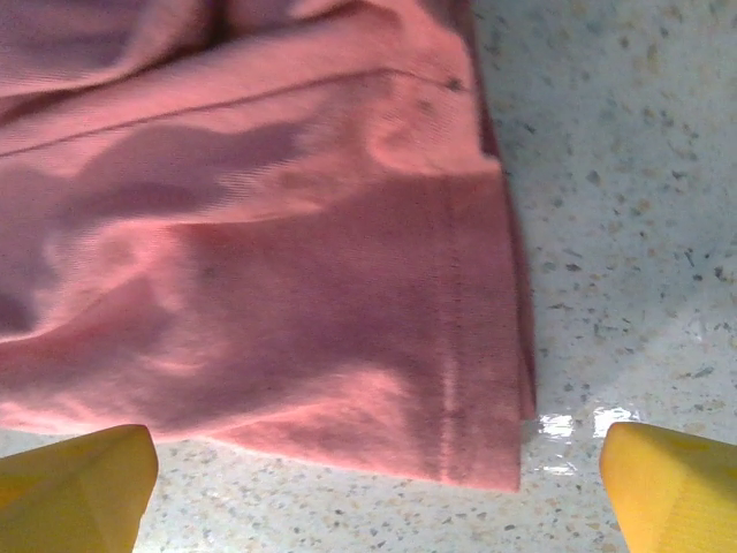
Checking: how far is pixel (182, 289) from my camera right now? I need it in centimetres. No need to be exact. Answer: about 14 cm
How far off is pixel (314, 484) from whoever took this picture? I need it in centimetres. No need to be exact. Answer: about 16 cm
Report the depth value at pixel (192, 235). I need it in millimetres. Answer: about 135 mm
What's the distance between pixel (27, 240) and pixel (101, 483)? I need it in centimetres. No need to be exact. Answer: about 12 cm
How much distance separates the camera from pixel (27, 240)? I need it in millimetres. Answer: about 161 mm
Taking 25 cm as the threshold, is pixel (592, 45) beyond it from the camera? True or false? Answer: false
